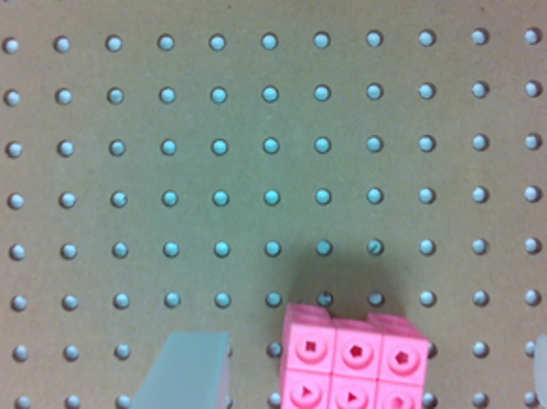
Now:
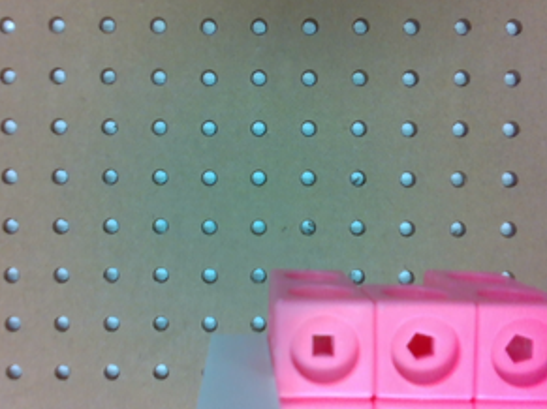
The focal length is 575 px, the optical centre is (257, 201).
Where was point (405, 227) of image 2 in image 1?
[425, 296]
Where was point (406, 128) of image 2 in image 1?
[425, 194]
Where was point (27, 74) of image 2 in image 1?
[33, 147]
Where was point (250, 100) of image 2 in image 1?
[263, 169]
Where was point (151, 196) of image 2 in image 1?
[162, 269]
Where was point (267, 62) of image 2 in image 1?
[279, 130]
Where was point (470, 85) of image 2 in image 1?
[490, 149]
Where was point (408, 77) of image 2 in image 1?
[425, 142]
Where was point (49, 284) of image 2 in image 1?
[59, 362]
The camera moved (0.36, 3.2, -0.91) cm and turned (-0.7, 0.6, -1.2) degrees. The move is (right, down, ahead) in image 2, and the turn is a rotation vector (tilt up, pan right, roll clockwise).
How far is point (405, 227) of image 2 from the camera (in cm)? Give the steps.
In image 1: (425, 296)
Lens distortion: small
With the camera's turn undone = (425, 296) rotated by (0.7, -0.6, 1.2) degrees = (416, 292)
Shift in y = 292 - 227 = 65 px
Pixels from centre = 292 - 201 = 91 px
Depth = (focal length × move down - pixels from centre × move ahead) / shift = (575 × 3.2 - 91 × (-0.91)) / 65 = (1840 - (-82.81)) / 65 = 1922.81 / 65 = 29.6 cm
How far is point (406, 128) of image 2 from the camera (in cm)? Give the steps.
In image 1: (425, 194)
Lens distortion: small
With the camera's turn undone = (425, 194) rotated by (0.7, -0.6, 1.2) degrees = (419, 190)
Shift in y = 190 - 128 = 62 px
Pixels from centre = 190 - 201 = -11 px
Depth = (focal length × move down - pixels from centre × move ahead) / shift = (575 × 3.2 - (-11) × (-0.91)) / 62 = (1840 - 10.01) / 62 = 1829.99 / 62 = 29.5 cm
